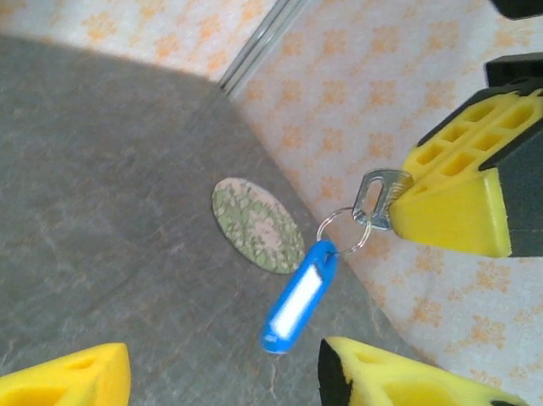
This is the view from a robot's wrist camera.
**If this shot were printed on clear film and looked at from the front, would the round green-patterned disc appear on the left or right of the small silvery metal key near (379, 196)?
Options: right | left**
left

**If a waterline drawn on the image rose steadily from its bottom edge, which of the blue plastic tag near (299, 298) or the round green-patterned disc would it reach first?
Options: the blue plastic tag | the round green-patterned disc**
the blue plastic tag

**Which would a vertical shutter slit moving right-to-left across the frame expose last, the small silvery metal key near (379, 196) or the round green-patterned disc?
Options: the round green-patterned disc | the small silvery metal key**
the round green-patterned disc

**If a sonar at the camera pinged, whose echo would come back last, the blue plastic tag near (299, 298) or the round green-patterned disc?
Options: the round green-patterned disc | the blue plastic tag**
the round green-patterned disc

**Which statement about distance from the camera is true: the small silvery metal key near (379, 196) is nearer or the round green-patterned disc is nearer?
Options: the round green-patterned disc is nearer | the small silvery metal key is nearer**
the small silvery metal key is nearer

